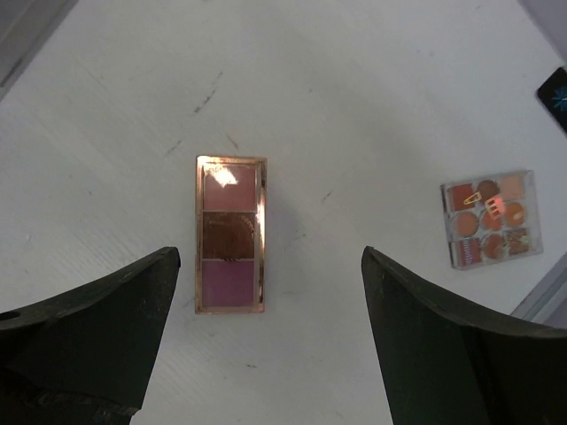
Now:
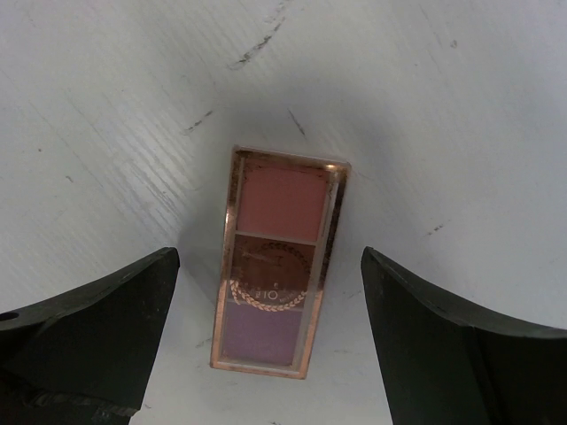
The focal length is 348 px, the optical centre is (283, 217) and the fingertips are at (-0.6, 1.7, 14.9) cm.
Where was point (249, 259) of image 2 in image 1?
[214, 226]
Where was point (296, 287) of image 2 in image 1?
[247, 242]
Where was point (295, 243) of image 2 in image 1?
[242, 213]
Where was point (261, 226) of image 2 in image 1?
[219, 204]
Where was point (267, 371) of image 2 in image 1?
[236, 311]
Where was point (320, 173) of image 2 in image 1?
[250, 165]
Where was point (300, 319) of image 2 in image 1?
[253, 266]
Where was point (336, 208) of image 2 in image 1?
[263, 186]
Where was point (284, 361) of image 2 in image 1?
[247, 301]
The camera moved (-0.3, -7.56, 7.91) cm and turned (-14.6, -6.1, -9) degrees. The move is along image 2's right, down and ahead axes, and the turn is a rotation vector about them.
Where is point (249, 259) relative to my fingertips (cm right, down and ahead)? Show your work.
Same point in image 1: (214, 226)
Lens distortion: small
Without the rotation = (214, 226) rotated by (14.6, 6.1, 9) degrees = (257, 128)
Parallax in y = 128 - 259 = -131 px
Pixels from centre = 128 - 217 = -89 px
Depth = (focal length * move down - pixels from centre * move ahead) / parallax = (348 * (-7.56) - (-89) * 7.91) / (-131) = (-2630.88 - (-703.99)) / (-131) = -1926.89 / (-131) = 14.7 cm
Right of the camera = (x - centre x) * depth / focal length = (249 - 283) * 14.7 / 348 = -1.4 cm
Down from the camera = (y - centre y) * depth / focal length = (259 - 217) * 14.7 / 348 = 1.8 cm
From the fingertips = (right, down, depth) - fingertips = (-1.4, 1.8, 14.7) - (-0.6, 1.7, 14.9) = (-0.8, 0.1, -0.2) cm
Between the fingers? yes
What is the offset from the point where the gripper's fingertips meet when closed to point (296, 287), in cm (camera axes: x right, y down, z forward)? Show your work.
Same point in image 1: (247, 242)
Lens distortion: small
Without the rotation = (247, 242) rotated by (14.6, 6.1, 9) degrees = (288, 150)
Parallax in y = 150 - 287 = -137 px
Pixels from centre = 150 - 217 = -67 px
Depth = (focal length * move down - pixels from centre * move ahead) / parallax = (348 * (-7.56) - (-67) * 7.91) / (-137) = (-2630.88 - (-529.97)) / (-137) = -2100.91 / (-137) = 15.3 cm
Right of the camera = (x - centre x) * depth / focal length = (296 - 283) * 15.3 / 348 = 0.6 cm
Down from the camera = (y - centre y) * depth / focal length = (287 - 217) * 15.3 / 348 = 3.1 cm
From the fingertips = (right, down, depth) - fingertips = (0.6, 3.1, 15.3) - (-0.6, 1.7, 14.9) = (1.2, 1.4, 0.4) cm
Between the fingers? maybe
